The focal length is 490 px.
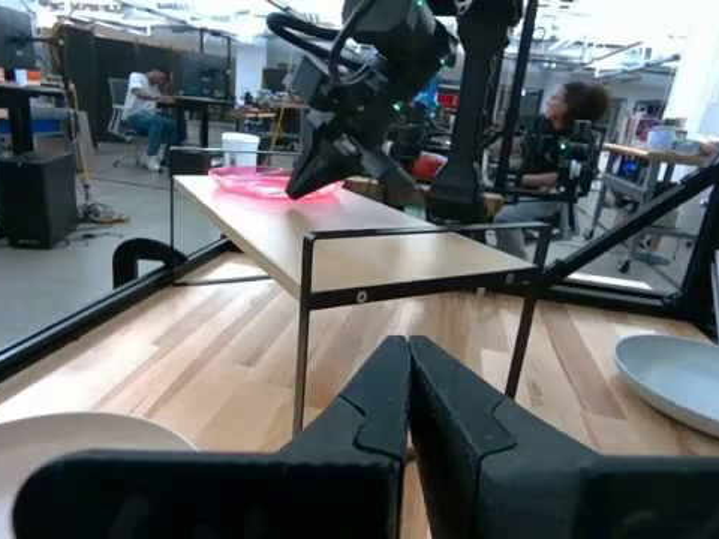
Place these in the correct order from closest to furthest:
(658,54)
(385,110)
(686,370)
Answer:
1. (385,110)
2. (686,370)
3. (658,54)

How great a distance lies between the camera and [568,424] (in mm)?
430

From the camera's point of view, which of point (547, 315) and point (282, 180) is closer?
point (282, 180)

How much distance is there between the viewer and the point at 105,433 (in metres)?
0.334

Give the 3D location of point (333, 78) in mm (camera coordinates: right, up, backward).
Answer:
(-22, 163, -414)

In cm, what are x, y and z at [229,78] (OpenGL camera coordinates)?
(-130.1, 192.0, -489.1)

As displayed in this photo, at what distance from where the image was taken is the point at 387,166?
1.408 feet

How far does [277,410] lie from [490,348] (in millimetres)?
272

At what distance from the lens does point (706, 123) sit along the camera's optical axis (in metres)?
4.181

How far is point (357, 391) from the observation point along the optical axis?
2.97 inches

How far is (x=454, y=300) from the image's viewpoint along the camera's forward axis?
700 mm

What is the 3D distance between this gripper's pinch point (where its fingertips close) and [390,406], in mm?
40

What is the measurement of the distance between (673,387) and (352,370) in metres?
0.349

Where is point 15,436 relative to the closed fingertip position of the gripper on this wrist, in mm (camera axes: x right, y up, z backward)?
(-237, -89, -207)

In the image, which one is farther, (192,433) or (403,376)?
(192,433)

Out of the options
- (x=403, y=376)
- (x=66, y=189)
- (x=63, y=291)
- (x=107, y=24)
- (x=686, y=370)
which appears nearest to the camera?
(x=403, y=376)

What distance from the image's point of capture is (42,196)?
306.6 cm

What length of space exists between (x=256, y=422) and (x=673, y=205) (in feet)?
2.044

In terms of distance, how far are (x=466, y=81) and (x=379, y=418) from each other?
688 millimetres

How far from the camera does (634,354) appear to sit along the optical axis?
21.62 inches

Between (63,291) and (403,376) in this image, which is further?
(63,291)

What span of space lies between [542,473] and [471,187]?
68.3 centimetres

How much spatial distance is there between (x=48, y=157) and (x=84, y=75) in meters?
2.025

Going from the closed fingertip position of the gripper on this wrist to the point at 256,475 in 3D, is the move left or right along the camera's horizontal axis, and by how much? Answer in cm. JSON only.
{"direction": "left", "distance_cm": 1.9}

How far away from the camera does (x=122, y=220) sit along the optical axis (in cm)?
380.3

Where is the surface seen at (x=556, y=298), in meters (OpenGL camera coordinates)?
(0.299, -0.044, -0.728)

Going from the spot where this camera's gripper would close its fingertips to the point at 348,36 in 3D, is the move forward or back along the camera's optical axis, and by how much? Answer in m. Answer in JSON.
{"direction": "forward", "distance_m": 0.281}
